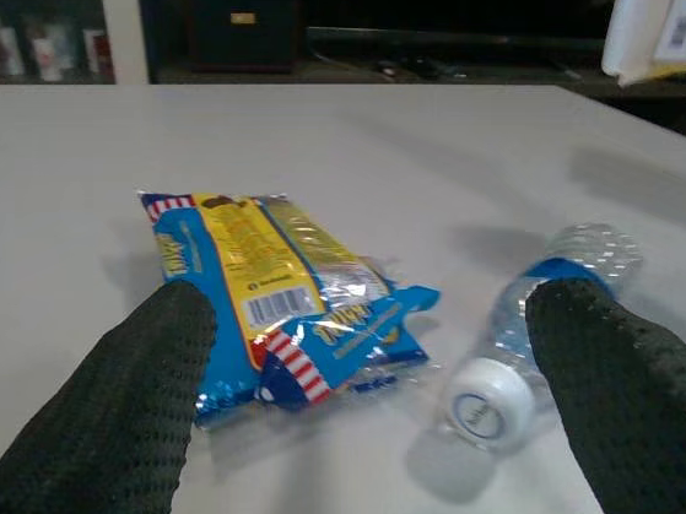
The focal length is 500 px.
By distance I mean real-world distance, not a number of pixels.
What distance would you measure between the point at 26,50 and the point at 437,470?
4.051 ft

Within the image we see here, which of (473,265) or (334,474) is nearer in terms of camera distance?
(334,474)

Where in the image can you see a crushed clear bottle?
(511, 325)

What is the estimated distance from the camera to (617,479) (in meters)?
0.07

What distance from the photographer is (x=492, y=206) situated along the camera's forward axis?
40.8 centimetres

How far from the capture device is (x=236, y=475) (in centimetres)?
18.3

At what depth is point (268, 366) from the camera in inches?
7.46

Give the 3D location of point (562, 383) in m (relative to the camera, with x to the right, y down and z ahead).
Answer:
(0.040, 0.023, 0.089)

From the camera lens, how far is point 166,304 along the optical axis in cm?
8.6

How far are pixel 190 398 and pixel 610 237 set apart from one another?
247 mm

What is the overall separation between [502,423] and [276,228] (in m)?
0.15

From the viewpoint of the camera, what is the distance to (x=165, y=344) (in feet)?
0.25

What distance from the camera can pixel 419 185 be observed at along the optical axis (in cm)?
43.2

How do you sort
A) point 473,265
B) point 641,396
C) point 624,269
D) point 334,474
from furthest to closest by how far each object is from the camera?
1. point 473,265
2. point 624,269
3. point 334,474
4. point 641,396

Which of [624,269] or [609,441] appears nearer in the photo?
[609,441]

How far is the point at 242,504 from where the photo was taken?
174 millimetres

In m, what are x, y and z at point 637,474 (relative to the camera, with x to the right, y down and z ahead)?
(0.041, 0.030, 0.068)

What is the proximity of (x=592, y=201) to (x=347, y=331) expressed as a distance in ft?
1.05
